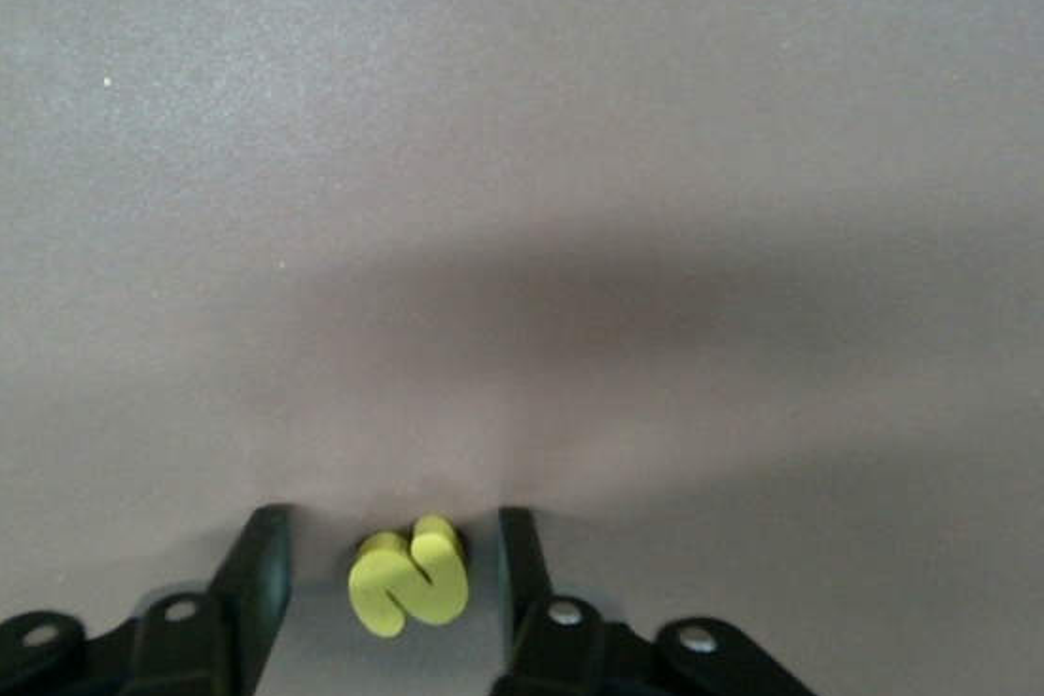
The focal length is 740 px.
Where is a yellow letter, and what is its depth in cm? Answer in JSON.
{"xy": [396, 581], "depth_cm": 14.8}
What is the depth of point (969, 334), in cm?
14.7
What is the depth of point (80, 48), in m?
0.147
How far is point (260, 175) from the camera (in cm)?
14.9
